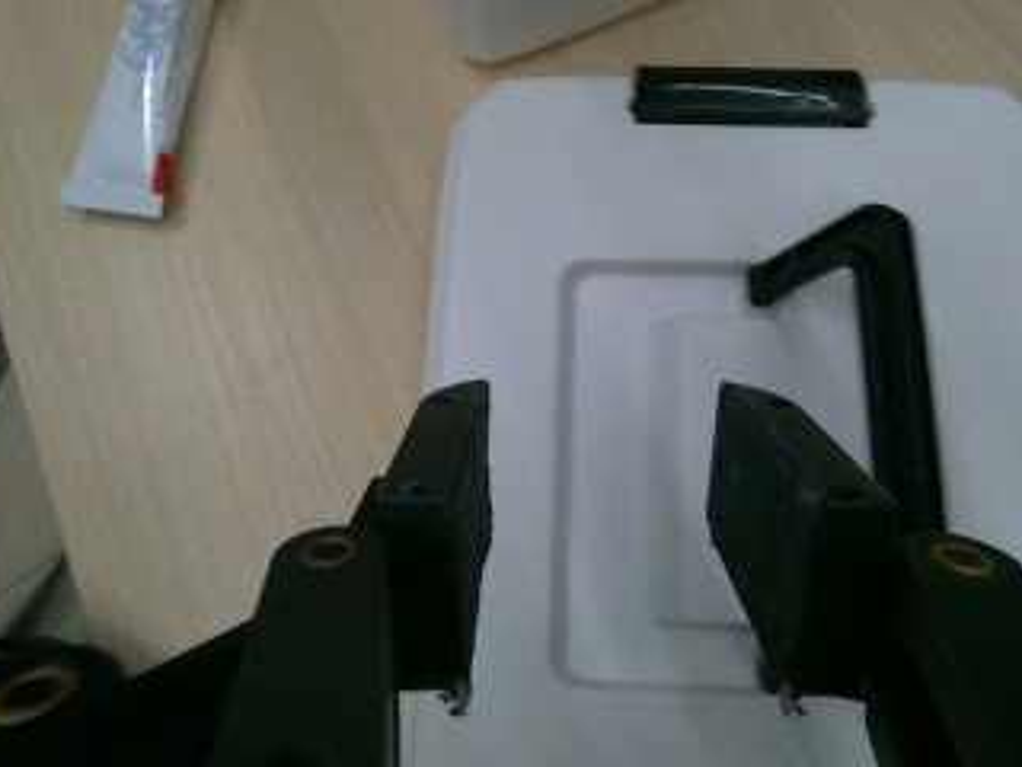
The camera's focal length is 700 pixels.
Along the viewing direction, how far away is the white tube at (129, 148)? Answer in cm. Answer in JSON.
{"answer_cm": 22.5}
